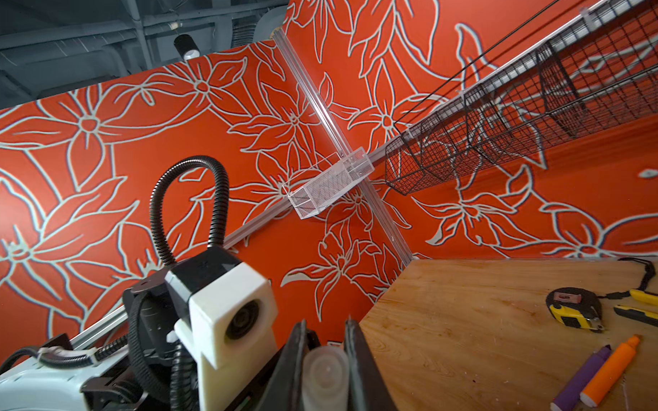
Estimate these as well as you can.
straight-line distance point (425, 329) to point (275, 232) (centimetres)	47.5
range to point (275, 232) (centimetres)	75.4
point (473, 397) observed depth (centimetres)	40.5
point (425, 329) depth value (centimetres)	58.8
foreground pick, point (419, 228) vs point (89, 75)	point (419, 228)
